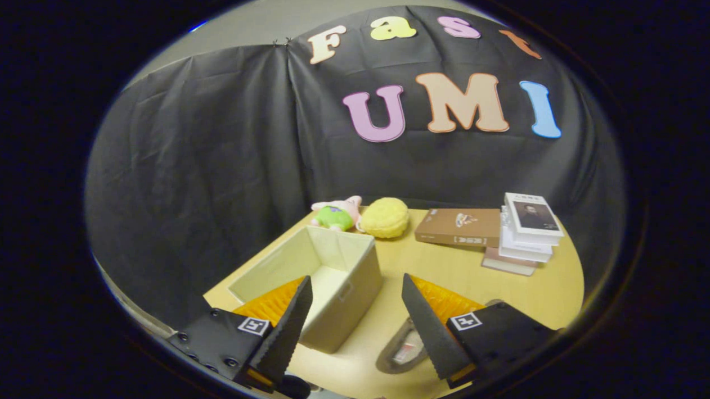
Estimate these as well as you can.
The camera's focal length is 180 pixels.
- the point at <381, 162> depth: 88.0cm
- distance from camera to the round yellow plush near <385, 218>: 55.2cm
- depth reading for the wooden table near <461, 267>: 38.3cm
